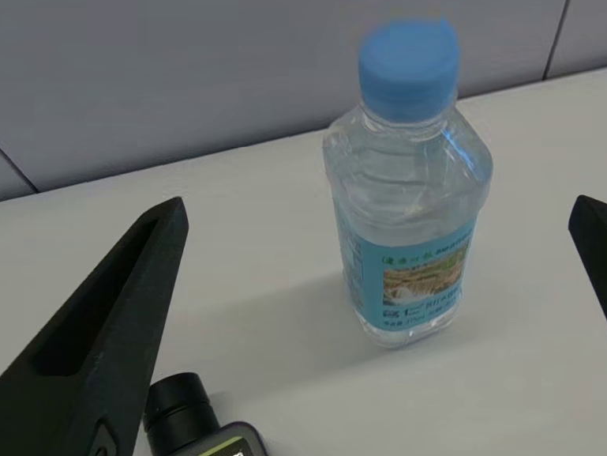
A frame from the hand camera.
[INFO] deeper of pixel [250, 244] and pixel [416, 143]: pixel [250, 244]
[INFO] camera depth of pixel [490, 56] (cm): 36.9
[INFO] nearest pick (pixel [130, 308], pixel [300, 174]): pixel [130, 308]
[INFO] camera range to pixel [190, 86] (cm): 34.6
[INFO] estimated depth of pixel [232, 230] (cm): 34.8
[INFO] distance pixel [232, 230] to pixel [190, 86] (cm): 9.9
